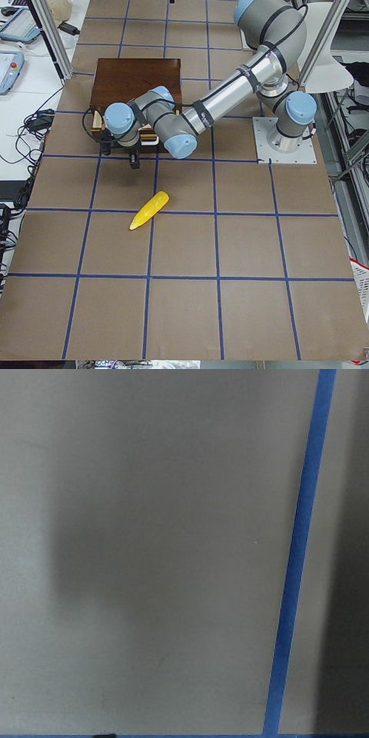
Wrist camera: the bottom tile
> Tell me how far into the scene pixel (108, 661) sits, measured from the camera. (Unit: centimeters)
about 26.2 cm
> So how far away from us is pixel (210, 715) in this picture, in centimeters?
about 27.7 cm
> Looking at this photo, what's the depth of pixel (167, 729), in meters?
about 0.274 m
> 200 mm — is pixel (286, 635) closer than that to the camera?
no
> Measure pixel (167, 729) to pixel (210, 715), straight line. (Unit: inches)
about 1.0 in
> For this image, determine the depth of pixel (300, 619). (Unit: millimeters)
about 278 mm
